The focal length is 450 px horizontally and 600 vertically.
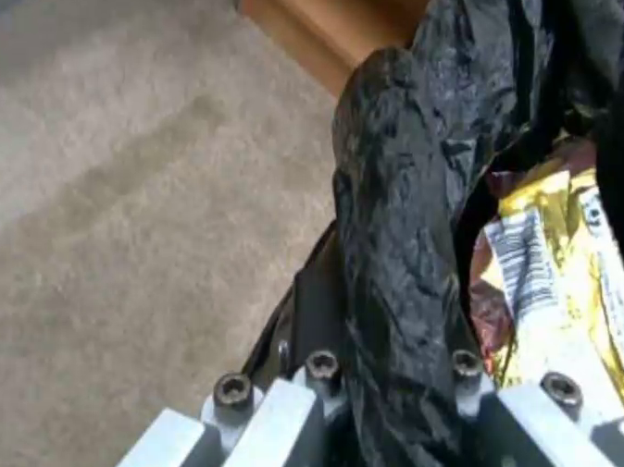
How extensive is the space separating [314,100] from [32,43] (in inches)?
15.54

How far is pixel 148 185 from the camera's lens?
20.09 inches

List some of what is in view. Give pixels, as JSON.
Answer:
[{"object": "foil wrapper", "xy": [555, 288]}]

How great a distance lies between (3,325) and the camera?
368 mm

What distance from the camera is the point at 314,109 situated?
74.3 cm

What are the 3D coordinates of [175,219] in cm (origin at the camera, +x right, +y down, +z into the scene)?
(-15.0, -1.1, 50.2)

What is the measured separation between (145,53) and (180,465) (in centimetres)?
62.0

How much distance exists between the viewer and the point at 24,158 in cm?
45.7

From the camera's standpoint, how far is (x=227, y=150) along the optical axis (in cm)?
59.9

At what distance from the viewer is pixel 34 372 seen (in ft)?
1.18

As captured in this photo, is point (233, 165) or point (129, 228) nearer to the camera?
point (129, 228)

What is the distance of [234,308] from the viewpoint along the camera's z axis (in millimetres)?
477

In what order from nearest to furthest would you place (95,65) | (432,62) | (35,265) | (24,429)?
1. (432,62)
2. (24,429)
3. (35,265)
4. (95,65)

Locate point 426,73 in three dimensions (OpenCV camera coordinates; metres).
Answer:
(0.032, -0.033, 0.126)

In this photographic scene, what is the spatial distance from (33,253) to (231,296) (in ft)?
0.60

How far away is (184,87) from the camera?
0.62 meters

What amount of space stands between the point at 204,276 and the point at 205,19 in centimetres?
38.5

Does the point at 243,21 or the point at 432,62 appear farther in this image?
the point at 243,21
